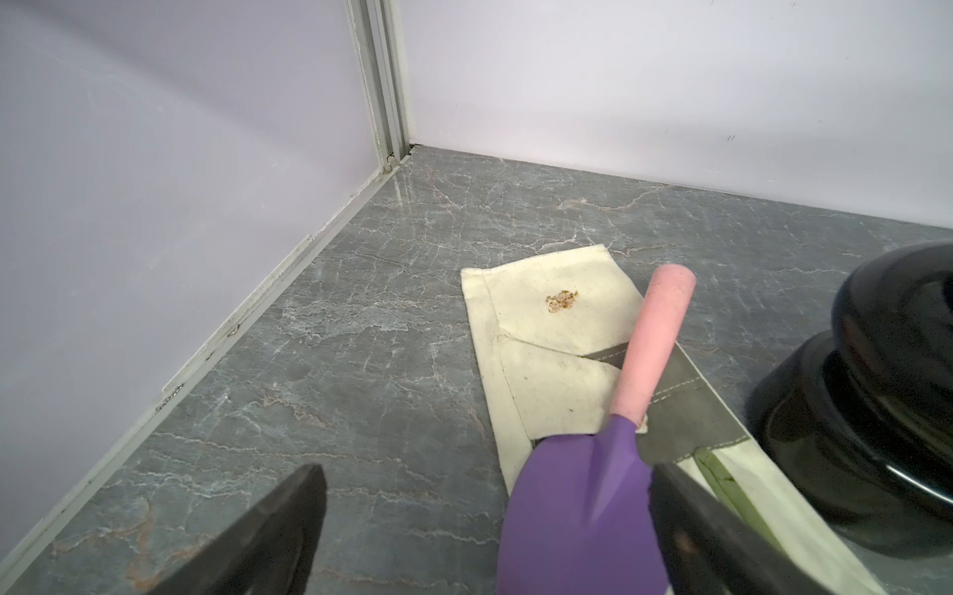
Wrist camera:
[request] Please report the distance between the fingertips and the pink-handled trowel at (x=654, y=340). Say it as you would aloud.
[reply] six inches
[request] Give the depth of the canvas glove at (x=541, y=319) relative to the camera. Say it as you would aloud.
[reply] nine inches
[request] does the gripper need to shift right to line up with the canvas glove at (x=541, y=319)
[reply] yes
